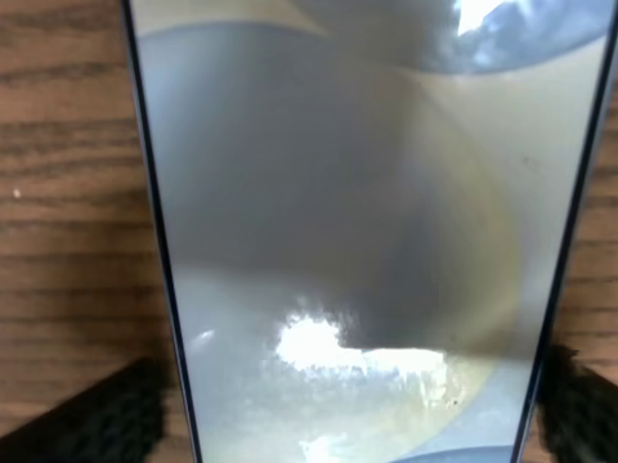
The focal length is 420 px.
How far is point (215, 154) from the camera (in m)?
0.075
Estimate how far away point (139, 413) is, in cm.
7.5
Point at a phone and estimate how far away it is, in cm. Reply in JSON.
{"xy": [371, 130], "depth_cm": 7.3}
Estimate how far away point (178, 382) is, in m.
0.099
